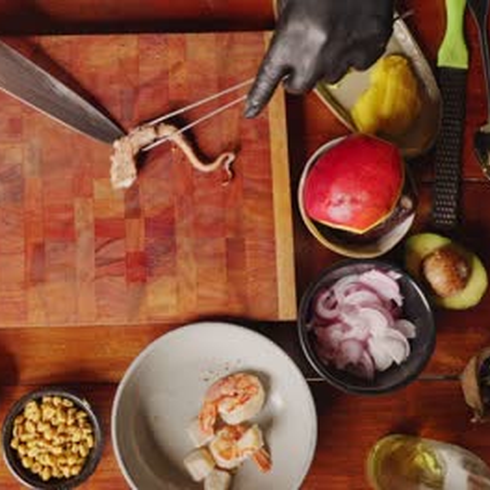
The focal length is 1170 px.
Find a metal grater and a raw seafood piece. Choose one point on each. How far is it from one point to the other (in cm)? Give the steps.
Metal grater: pixel (450, 149), depth ~ 112.6 cm
Raw seafood piece: pixel (147, 138), depth ~ 109.1 cm
Offset in the image plane ~ 29.2 cm
Depth offset = 112.6 - 109.1 = 3.5 cm
Distance = sqrt(offset in the image plane**2 + depth offset**2) = sqrt(29.2**2 + 3.5**2) = 29.4 cm
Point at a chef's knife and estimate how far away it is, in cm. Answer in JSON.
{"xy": [17, 77], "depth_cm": 109.9}
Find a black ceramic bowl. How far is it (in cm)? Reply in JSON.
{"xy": [409, 312], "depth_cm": 108.5}
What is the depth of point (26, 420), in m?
1.083
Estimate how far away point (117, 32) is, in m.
1.153
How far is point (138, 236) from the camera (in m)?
1.101
